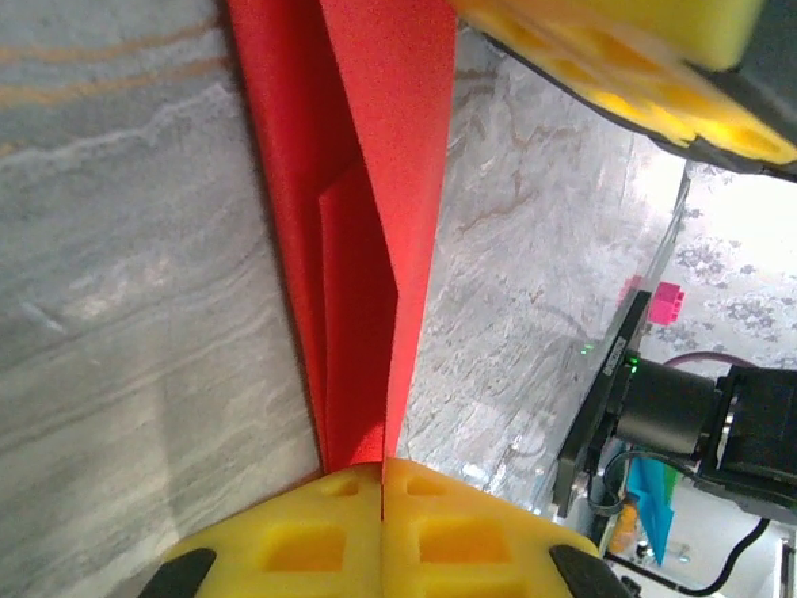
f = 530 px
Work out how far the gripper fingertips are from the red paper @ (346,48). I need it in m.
0.071
